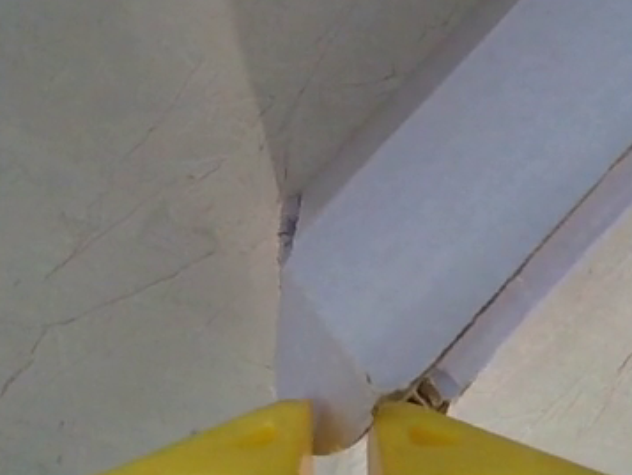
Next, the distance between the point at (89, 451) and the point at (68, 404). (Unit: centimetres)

1.7

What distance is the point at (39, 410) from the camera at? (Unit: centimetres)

23.9

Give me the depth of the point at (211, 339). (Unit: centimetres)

23.7

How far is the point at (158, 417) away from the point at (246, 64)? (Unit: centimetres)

12.1

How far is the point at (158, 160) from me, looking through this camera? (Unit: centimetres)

22.7

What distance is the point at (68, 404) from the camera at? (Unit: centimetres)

23.9

